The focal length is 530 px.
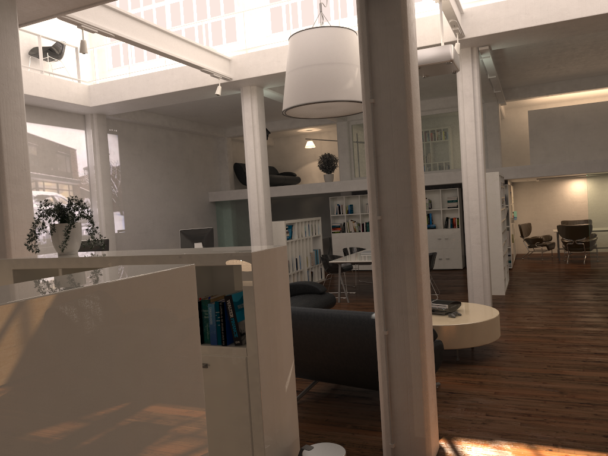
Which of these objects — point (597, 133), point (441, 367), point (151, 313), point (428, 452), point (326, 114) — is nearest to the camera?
point (151, 313)

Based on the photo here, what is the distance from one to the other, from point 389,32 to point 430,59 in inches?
122

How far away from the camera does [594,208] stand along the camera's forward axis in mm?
14444

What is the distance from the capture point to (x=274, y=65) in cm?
1079

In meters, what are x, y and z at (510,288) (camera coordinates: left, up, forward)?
(-4.84, -1.41, 12.35)

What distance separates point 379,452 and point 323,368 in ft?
3.72

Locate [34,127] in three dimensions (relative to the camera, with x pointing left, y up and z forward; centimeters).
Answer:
(638, 238, 1244)

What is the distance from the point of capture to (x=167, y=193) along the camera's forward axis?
16.8 m

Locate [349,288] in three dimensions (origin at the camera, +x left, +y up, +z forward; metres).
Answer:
(-1.20, -1.59, 13.90)

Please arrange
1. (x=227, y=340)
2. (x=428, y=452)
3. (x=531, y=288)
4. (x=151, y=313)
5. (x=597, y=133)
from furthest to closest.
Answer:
(x=597, y=133) > (x=531, y=288) > (x=428, y=452) > (x=227, y=340) > (x=151, y=313)

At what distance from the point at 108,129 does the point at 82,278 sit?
43.3ft

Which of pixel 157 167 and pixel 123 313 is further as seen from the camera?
pixel 157 167

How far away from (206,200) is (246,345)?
1572cm

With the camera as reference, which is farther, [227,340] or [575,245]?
[575,245]

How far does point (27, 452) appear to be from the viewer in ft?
6.25

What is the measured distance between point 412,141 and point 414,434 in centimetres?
239

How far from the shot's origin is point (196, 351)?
286 cm

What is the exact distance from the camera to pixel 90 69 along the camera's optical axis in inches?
556

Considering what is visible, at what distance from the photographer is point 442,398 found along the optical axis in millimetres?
5776

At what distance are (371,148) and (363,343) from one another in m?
1.91

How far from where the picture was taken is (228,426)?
361 centimetres

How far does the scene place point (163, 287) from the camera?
8.65 ft

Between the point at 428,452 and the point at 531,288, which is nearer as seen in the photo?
the point at 428,452
